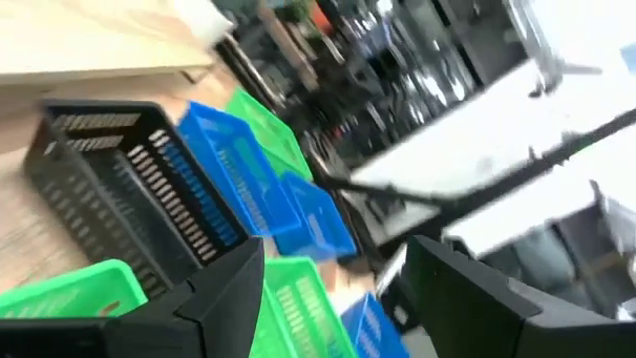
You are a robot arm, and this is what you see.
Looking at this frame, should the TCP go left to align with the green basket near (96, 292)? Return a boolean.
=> True
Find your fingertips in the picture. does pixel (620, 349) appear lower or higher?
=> Lower
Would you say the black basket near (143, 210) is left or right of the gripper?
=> Left
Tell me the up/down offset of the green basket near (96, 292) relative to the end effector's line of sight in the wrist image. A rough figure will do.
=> 58 mm down
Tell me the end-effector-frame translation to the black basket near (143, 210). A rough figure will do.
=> 146 mm left, 56 mm down, 167 mm forward
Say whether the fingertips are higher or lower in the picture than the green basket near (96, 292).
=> Higher
